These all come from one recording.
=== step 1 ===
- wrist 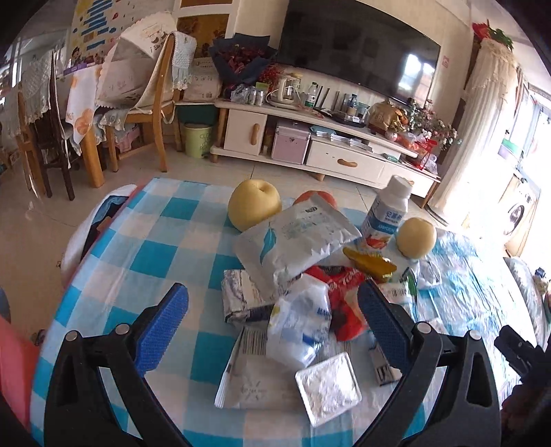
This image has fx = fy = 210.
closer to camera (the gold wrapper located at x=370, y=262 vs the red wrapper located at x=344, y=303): the red wrapper
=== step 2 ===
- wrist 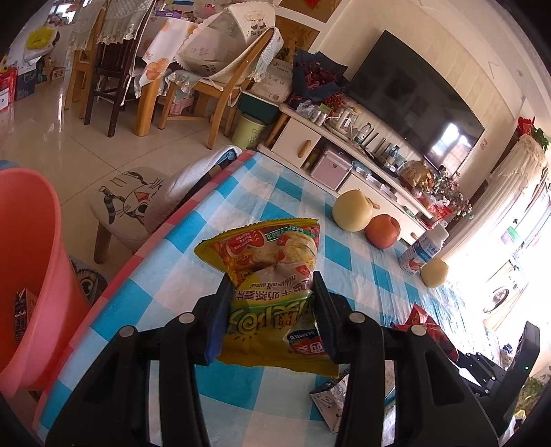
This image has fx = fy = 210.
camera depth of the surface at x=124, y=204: 16 inches
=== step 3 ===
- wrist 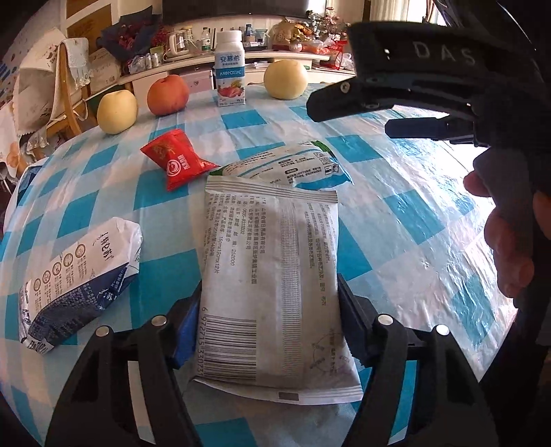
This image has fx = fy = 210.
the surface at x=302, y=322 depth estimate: 4 inches
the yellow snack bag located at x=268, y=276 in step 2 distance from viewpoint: 4 inches
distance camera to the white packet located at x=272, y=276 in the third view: 4 inches
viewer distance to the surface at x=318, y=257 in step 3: 4 inches
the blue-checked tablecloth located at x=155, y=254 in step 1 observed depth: 10 inches
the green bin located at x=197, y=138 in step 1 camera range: 52 inches
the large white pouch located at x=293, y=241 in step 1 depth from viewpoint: 10 inches
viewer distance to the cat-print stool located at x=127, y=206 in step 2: 16 inches
